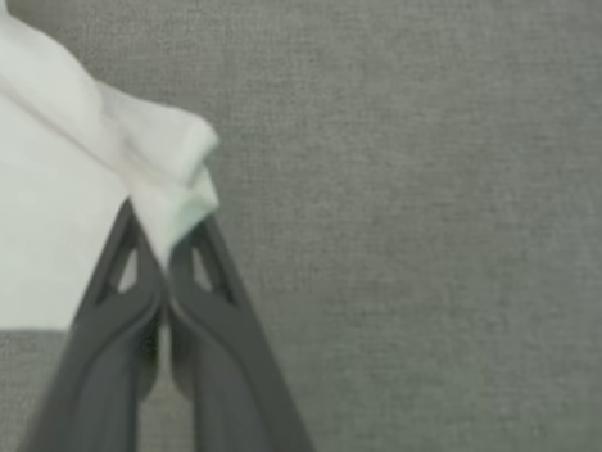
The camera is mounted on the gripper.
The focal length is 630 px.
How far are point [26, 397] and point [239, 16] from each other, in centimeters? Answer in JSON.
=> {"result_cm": 14}
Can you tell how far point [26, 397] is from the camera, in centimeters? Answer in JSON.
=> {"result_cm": 16}
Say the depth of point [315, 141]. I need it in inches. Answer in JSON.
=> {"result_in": 8}
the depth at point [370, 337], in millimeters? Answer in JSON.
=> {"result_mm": 181}
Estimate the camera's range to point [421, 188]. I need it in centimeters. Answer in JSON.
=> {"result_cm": 20}
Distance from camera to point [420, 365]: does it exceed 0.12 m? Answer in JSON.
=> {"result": true}
